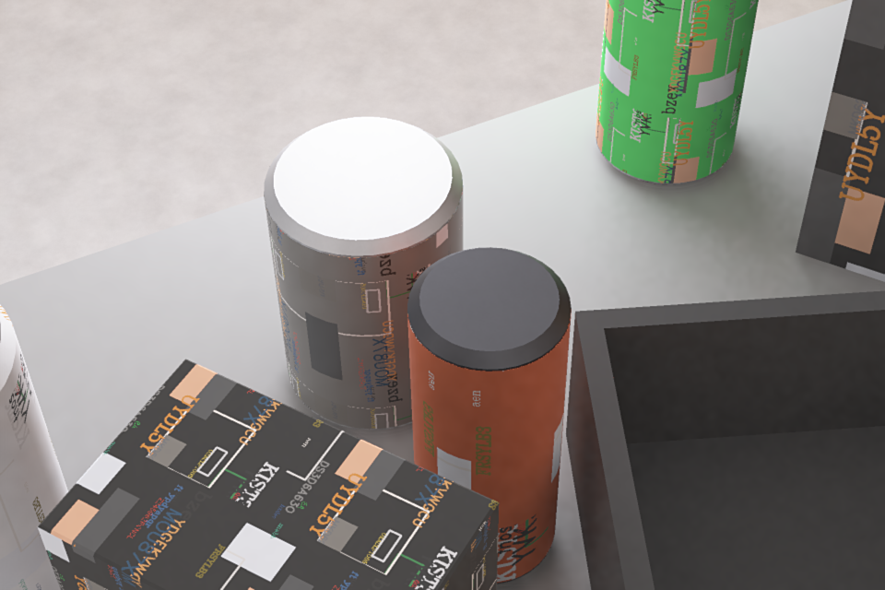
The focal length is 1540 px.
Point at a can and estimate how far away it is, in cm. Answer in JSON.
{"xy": [358, 259], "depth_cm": 54.8}
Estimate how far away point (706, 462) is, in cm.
61.1
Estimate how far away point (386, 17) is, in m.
2.307
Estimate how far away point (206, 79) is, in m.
2.215
